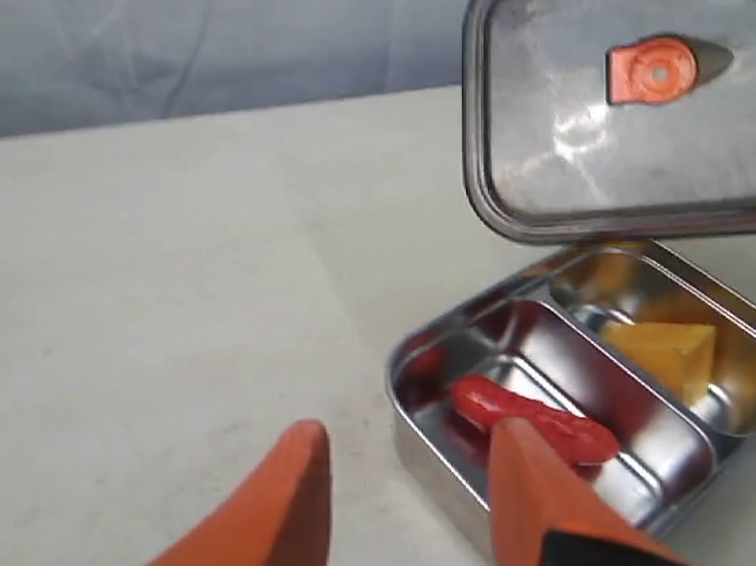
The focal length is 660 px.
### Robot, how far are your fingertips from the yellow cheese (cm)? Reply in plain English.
Distance is 31.5 cm.

